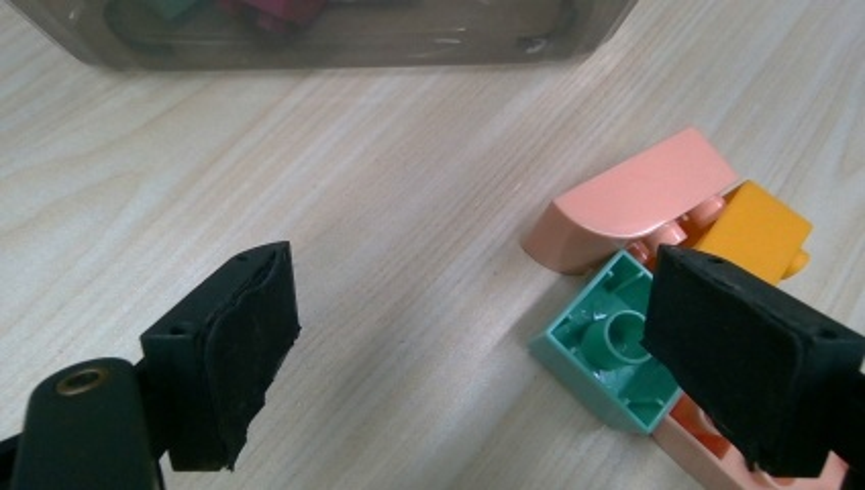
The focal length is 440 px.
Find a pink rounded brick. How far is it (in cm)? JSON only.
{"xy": [637, 199], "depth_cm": 11.1}
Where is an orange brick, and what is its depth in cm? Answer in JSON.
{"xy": [755, 229], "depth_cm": 10.9}
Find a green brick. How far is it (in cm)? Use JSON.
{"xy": [602, 352], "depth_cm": 11.0}
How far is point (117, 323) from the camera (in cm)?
12.4
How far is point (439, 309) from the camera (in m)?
0.130
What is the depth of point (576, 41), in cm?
15.4
